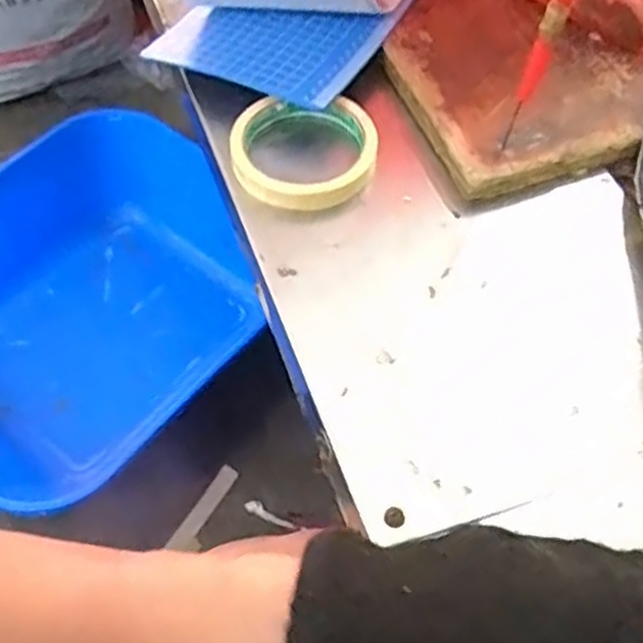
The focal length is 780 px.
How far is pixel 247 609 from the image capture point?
0.763 feet

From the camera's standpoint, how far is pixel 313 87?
0.514 metres

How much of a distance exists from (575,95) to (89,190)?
0.993m

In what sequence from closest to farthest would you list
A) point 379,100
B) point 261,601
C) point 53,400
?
point 261,601
point 379,100
point 53,400

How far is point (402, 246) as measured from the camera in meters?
0.468

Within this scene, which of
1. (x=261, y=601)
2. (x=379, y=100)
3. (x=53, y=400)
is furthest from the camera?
(x=53, y=400)

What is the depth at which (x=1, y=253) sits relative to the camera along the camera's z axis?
4.195 feet

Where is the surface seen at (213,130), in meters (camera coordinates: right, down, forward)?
(-0.076, -0.134, 0.544)

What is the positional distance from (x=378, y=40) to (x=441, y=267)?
18.6 cm

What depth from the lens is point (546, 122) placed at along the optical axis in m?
0.510

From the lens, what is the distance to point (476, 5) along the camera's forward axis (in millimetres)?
575

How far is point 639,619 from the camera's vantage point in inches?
7.66

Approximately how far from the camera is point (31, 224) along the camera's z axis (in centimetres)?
129.5

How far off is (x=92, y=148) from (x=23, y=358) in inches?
14.72

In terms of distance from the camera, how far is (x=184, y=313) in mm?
1316

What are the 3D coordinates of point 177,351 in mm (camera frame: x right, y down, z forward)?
(-242, 50, 1293)

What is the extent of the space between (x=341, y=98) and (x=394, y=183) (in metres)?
0.067

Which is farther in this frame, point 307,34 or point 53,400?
point 53,400

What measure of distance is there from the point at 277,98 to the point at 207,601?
36.5 cm

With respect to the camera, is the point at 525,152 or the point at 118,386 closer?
the point at 525,152

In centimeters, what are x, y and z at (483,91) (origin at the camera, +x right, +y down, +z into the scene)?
(10.7, -15.3, 51.8)

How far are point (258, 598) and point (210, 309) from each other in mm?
1097

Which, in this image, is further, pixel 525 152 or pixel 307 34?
pixel 307 34
